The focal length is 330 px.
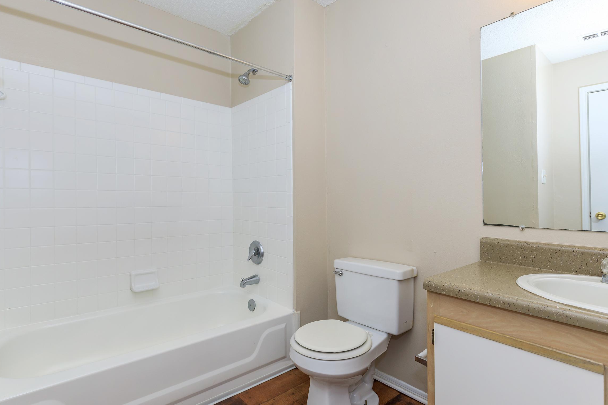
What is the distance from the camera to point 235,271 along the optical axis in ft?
8.70

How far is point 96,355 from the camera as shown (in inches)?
76.6

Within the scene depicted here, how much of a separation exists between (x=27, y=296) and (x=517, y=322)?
2.31 m

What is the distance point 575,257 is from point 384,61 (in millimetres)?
1339

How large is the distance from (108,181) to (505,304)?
2171 mm

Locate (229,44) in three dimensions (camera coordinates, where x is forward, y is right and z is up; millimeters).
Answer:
(2715, -609, 1293)

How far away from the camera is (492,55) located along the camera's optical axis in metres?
1.48

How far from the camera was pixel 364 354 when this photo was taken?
4.96 feet

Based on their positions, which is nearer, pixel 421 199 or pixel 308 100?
pixel 421 199

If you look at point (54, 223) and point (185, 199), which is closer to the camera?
point (54, 223)

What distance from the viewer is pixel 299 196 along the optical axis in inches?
83.7

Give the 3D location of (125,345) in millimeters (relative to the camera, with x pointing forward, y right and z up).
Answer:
(2051, -1100, -884)

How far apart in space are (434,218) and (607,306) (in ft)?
2.44

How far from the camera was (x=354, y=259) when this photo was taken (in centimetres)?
198

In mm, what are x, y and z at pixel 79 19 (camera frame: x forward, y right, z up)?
(1999, -1355, 1100)

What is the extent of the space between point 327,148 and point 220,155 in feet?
2.89

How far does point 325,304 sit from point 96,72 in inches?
82.5

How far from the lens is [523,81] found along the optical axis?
1.40 metres

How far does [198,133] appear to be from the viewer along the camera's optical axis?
2.49m

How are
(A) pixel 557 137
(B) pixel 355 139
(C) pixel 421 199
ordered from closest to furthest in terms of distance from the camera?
1. (A) pixel 557 137
2. (C) pixel 421 199
3. (B) pixel 355 139

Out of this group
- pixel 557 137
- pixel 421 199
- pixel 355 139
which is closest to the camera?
pixel 557 137

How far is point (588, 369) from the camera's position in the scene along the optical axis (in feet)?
2.71

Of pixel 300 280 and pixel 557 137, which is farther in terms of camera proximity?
pixel 300 280
